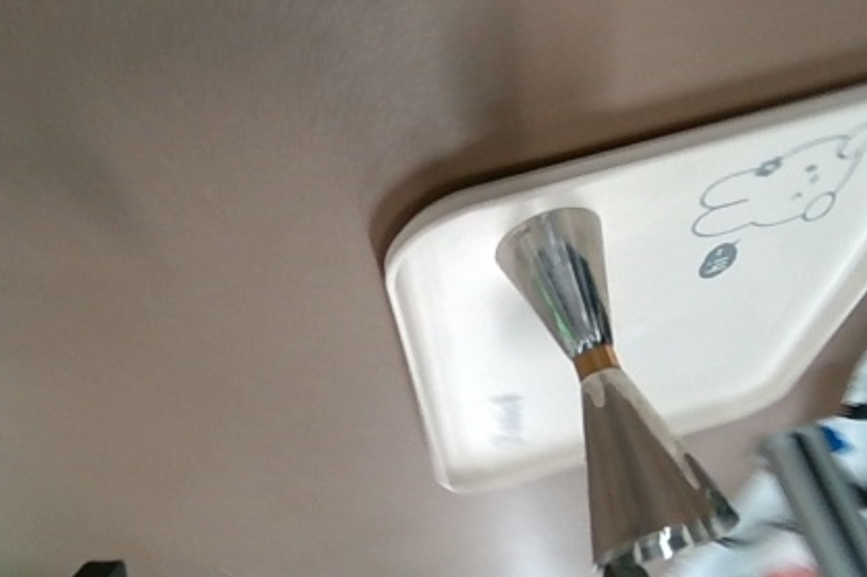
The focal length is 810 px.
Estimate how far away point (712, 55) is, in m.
0.232
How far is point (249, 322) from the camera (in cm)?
30.1
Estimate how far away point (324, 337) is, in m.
0.324
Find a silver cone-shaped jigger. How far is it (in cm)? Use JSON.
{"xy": [654, 505], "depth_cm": 23.3}
